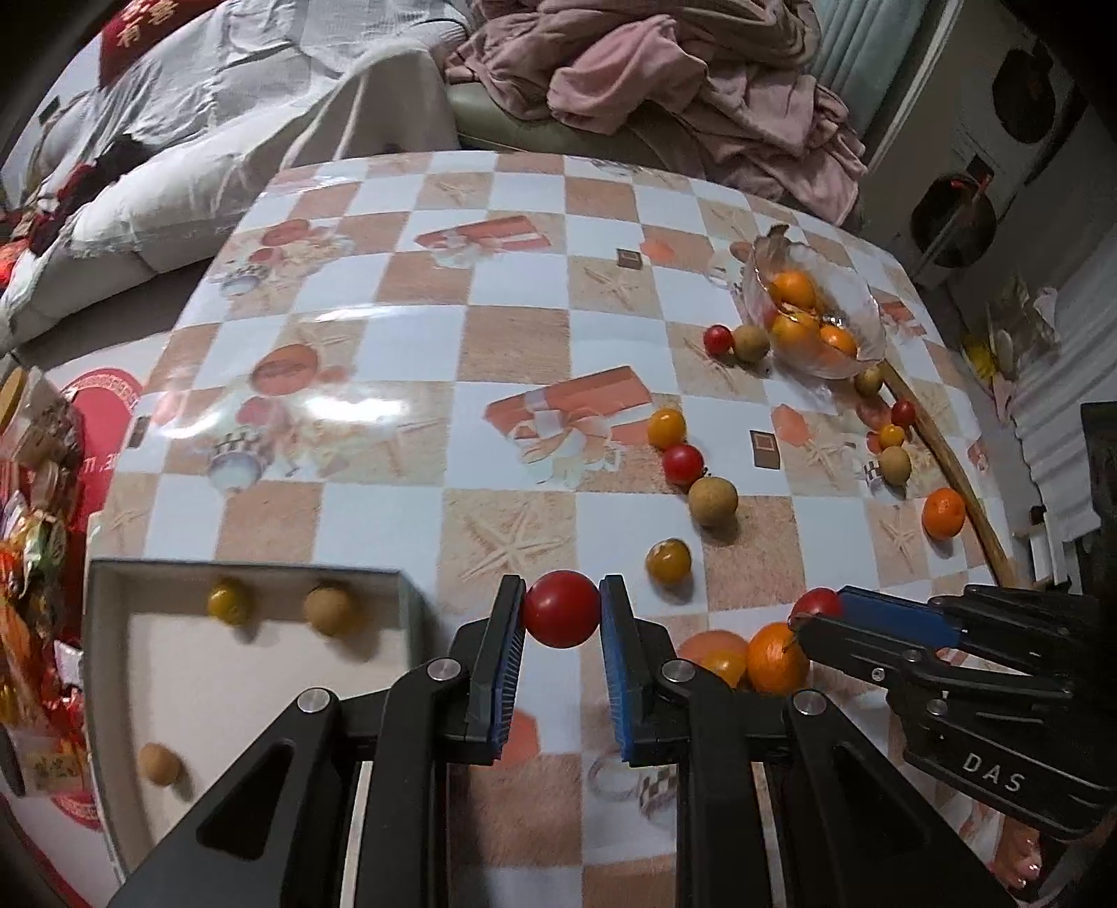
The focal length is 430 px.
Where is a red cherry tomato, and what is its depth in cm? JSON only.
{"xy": [560, 608], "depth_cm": 10.8}
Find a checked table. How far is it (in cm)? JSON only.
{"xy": [391, 350], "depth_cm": 23.9}
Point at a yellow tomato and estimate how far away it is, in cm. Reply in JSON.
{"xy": [229, 599], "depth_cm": 15.1}
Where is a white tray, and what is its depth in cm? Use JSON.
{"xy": [412, 608], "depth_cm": 16.1}
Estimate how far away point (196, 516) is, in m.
0.181
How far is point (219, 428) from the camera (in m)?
0.203
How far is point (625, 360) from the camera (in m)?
0.256
